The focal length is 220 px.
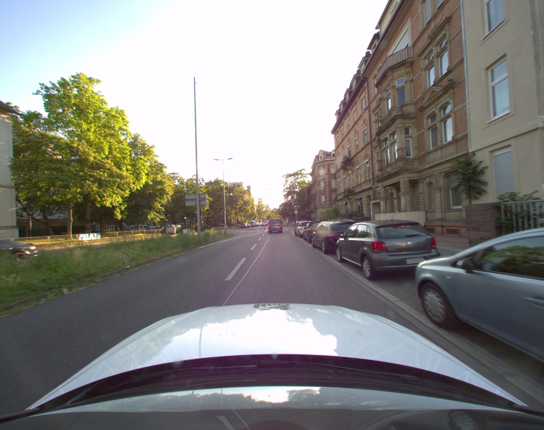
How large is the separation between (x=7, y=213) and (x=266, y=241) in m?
25.8

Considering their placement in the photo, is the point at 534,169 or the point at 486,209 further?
the point at 534,169

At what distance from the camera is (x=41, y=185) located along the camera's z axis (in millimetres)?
19319

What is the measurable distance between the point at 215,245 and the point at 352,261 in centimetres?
1081

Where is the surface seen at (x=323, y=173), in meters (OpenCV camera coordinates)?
(12.51, -9.90, 55.04)

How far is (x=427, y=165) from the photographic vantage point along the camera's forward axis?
558 inches

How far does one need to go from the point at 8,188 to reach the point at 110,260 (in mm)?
25640

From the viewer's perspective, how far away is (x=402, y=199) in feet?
50.8

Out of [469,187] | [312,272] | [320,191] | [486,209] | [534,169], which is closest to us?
[312,272]

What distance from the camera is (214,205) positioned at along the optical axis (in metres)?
62.8

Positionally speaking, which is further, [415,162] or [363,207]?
[363,207]

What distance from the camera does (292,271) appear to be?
6742 mm

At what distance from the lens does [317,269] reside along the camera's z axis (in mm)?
6916

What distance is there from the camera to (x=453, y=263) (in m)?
2.63

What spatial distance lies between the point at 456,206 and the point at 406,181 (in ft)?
10.9

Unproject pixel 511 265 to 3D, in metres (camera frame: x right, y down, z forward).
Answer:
(2.64, 0.55, 2.49)

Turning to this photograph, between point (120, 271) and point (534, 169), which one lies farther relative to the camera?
point (534, 169)

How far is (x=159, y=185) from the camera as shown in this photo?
35.3 m

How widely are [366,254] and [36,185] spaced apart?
91.1 feet

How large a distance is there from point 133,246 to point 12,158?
79.5 feet

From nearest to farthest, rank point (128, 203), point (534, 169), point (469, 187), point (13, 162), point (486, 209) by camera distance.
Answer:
1. point (486, 209)
2. point (534, 169)
3. point (469, 187)
4. point (13, 162)
5. point (128, 203)

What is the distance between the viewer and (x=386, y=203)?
19994mm

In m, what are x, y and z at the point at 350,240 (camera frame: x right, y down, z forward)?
(2.35, 0.77, 6.73)
